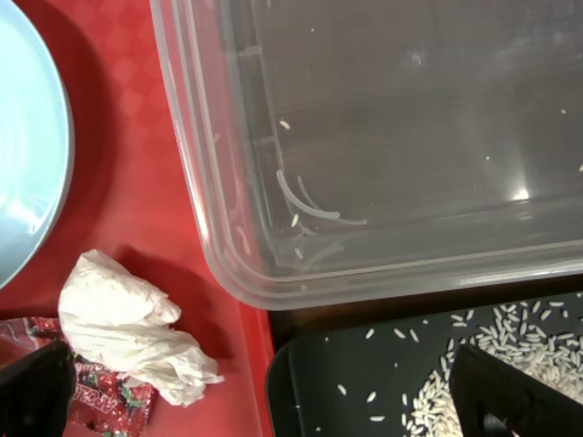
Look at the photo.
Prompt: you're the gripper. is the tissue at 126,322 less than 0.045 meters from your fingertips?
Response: No

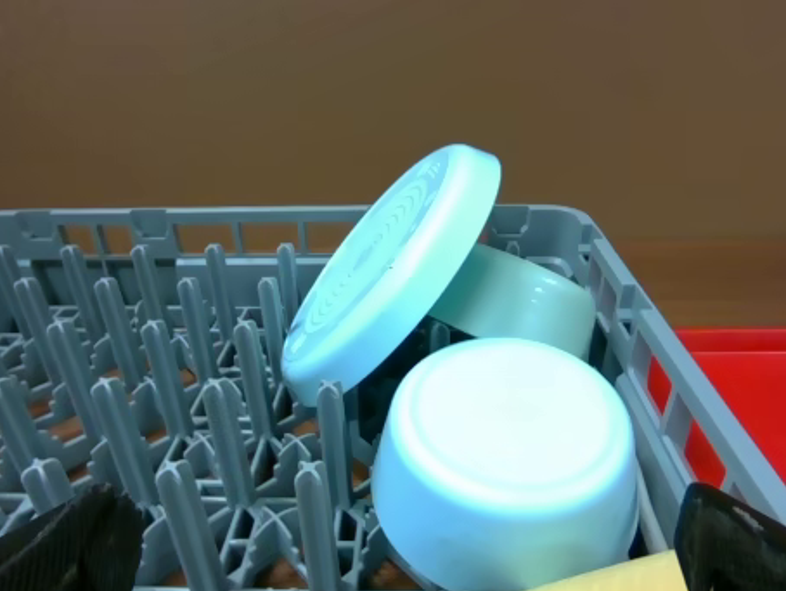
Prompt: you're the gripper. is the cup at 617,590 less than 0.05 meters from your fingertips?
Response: No

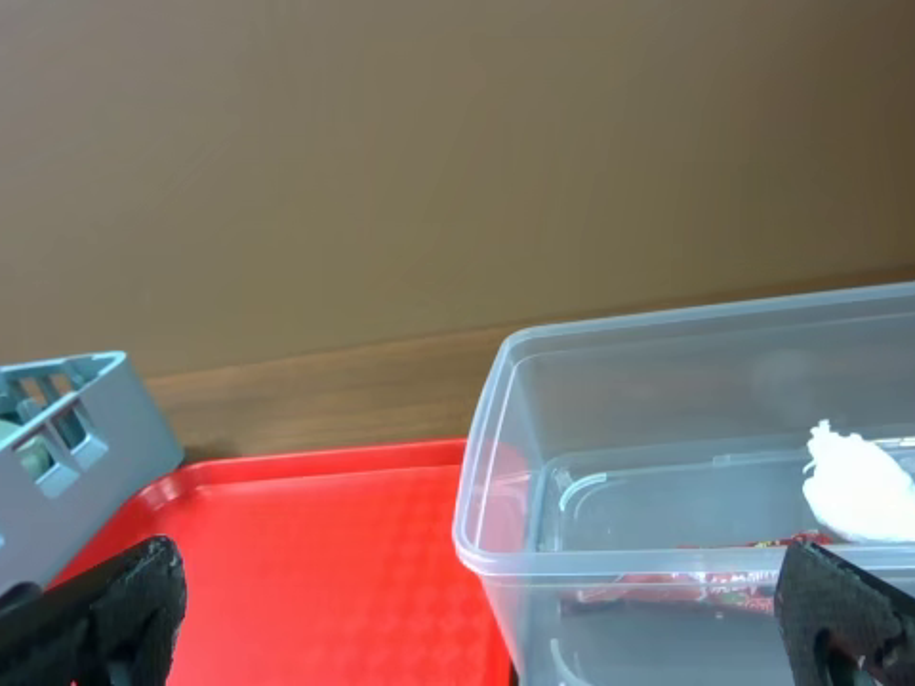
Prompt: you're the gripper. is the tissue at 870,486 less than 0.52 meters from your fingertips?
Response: Yes

